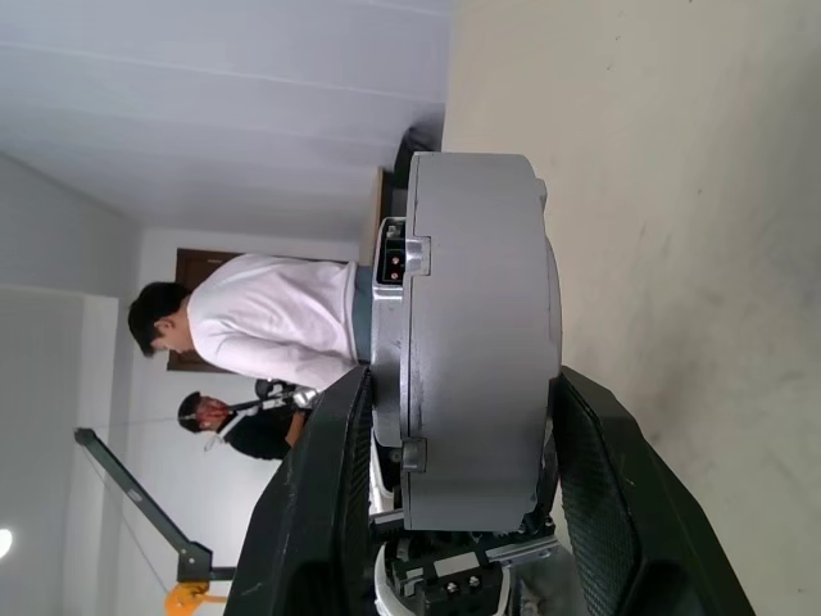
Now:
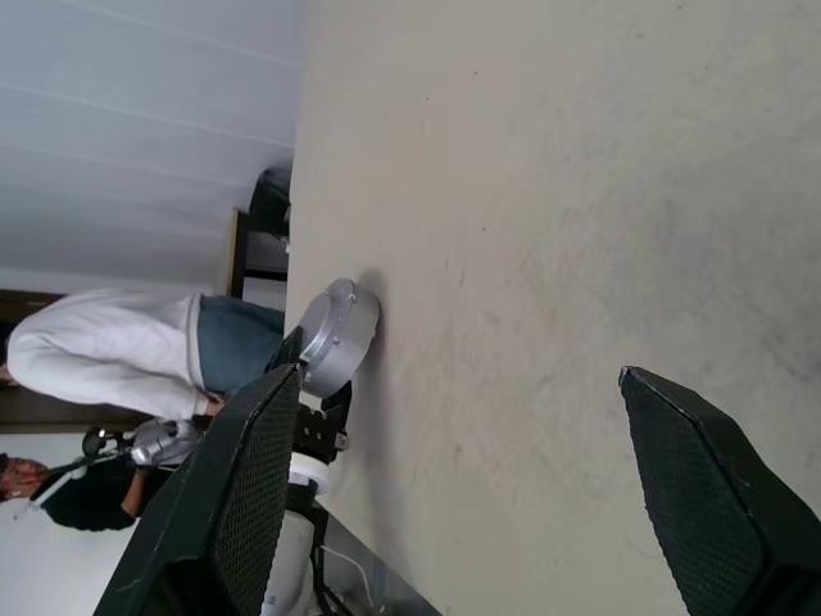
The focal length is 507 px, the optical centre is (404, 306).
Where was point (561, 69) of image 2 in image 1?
out of view
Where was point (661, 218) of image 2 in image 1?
out of view
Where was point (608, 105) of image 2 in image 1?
out of view
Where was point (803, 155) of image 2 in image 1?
out of view
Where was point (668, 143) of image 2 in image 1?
out of view
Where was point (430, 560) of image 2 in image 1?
hidden
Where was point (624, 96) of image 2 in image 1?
out of view
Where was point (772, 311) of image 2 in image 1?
out of view
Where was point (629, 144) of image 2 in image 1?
out of view
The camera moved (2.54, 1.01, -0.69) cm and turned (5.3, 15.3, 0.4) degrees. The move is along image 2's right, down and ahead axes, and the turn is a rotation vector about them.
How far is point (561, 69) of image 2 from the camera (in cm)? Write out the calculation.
In image 1: out of view, so can't triangulate
Estimated depth: about 21.3 cm
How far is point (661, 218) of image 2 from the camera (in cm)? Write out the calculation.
In image 1: out of view, so can't triangulate
Estimated depth: about 16.0 cm
